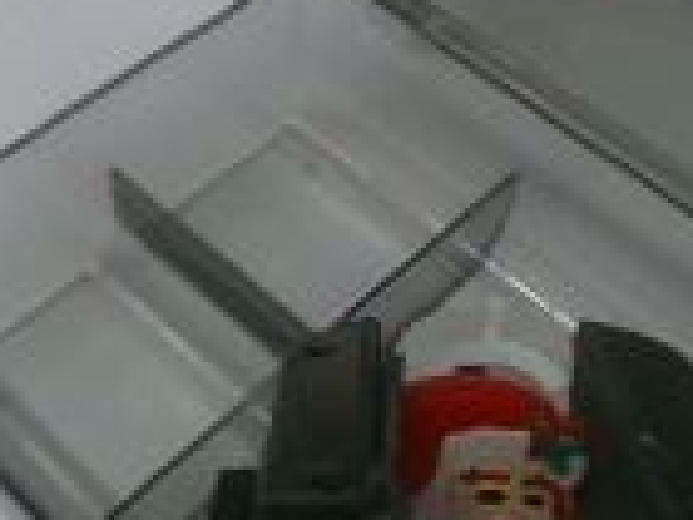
**How far is pixel (190, 12) from where the picture was taken in centimeters? Digits only.**
29.2

**What is the distance between the camera and pixel (408, 220) in centimeters? Digits only.**
24.6

**Depth reading at pixel (438, 116) in centimeters? Digits only.**
24.2

**I need to know if pixel (12, 96) is closer than 16 cm to the camera. (Y/N)**
N.

